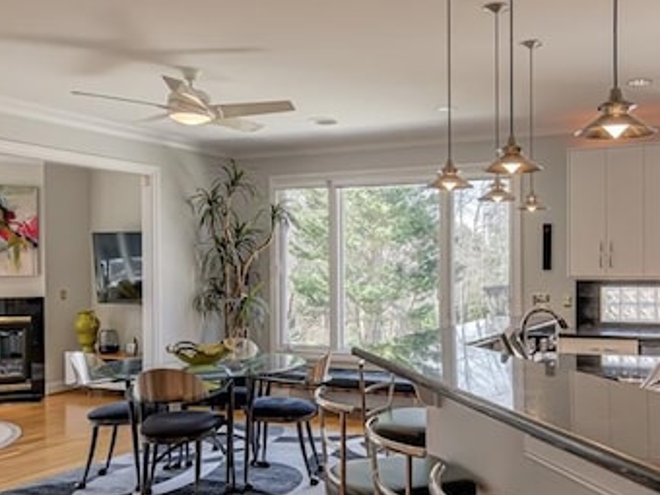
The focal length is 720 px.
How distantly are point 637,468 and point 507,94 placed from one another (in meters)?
4.40

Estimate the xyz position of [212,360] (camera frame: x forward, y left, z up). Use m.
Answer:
(5.04, 0.78, -0.77)

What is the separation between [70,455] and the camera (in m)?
5.80

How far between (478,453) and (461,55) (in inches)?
104

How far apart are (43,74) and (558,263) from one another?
4084 mm

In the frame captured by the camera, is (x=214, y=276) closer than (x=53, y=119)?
No

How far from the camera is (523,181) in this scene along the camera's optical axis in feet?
20.2

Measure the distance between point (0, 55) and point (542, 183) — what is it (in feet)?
13.3

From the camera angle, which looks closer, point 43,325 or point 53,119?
point 53,119

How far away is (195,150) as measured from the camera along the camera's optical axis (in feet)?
24.7

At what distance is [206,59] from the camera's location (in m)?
4.56

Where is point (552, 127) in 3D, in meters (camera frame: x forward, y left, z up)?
(6.05, -1.90, 1.03)

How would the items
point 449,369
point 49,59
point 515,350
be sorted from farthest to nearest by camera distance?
point 49,59 > point 515,350 > point 449,369

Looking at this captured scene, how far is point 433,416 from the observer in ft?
8.71

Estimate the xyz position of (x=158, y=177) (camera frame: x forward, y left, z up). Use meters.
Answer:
(7.09, 1.55, 0.63)

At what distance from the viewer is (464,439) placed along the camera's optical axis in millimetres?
2384

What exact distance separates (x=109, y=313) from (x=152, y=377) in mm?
4895

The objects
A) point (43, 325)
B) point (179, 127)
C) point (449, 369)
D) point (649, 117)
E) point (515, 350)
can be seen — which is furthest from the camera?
point (43, 325)

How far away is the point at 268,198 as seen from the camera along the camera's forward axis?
777 centimetres

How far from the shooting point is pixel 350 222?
290 inches

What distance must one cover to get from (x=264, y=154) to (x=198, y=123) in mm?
3172

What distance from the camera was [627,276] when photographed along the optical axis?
5.42 m

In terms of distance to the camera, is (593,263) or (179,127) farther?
(179,127)
